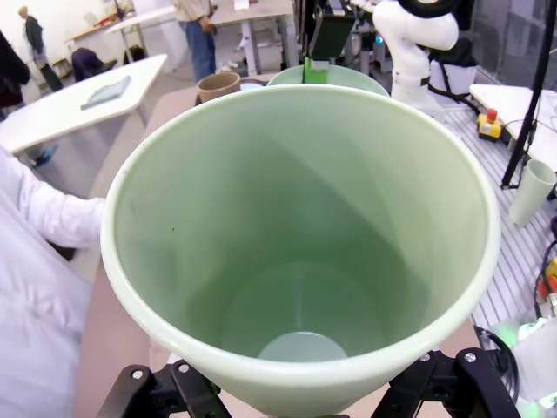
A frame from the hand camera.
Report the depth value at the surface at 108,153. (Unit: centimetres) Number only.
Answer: 244.0
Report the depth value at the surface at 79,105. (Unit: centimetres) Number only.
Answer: 111.9
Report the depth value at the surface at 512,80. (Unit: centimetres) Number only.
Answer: 248.1
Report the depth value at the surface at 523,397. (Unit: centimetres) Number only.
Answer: 35.5
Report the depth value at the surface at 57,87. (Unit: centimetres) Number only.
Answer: 357.5
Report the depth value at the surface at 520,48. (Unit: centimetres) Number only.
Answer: 257.3
